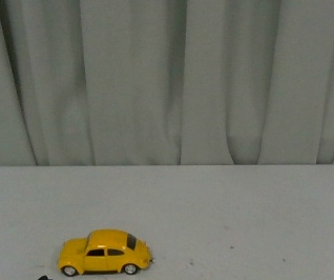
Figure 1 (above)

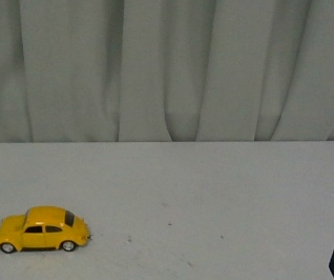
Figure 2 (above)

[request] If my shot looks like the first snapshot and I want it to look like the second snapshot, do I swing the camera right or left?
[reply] Right
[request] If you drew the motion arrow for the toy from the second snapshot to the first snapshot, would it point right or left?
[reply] Right
